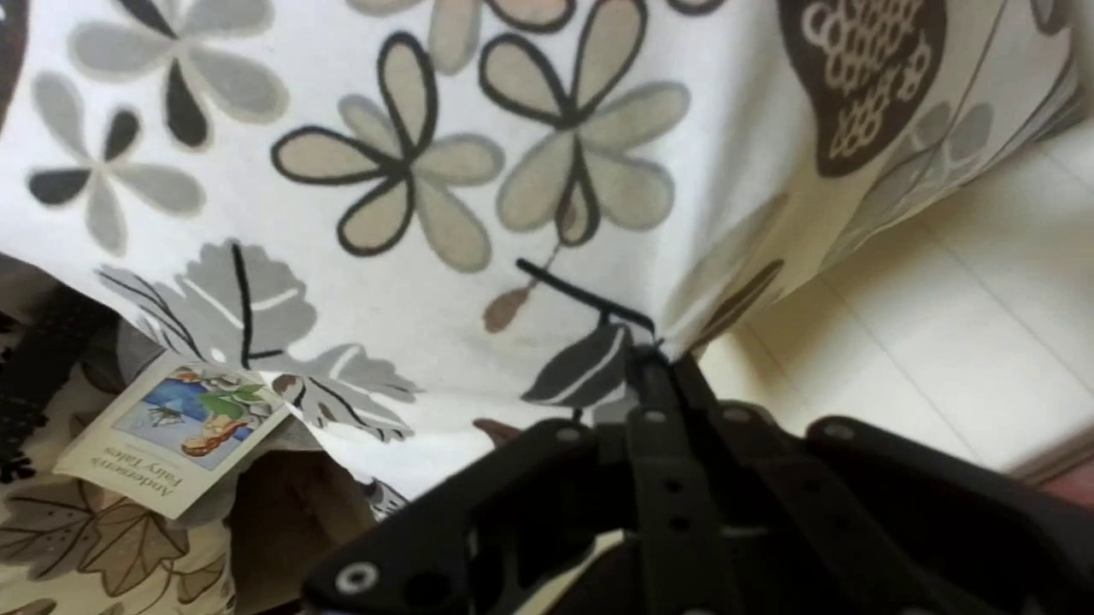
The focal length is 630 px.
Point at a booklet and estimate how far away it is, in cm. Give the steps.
Location: (180, 428)
Opposite edges: (123, 391), (219, 487)
Span in the image = √((219 − 123)² + (487 − 391)²) = 136 px
Real span ≈ 14.1 cm
Distance from the camera = focal length × real span / span in the image = 630 × 14.1 / 136 = 65.3 cm
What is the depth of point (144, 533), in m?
0.672
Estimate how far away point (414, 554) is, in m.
0.089
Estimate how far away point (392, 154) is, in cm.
13.9
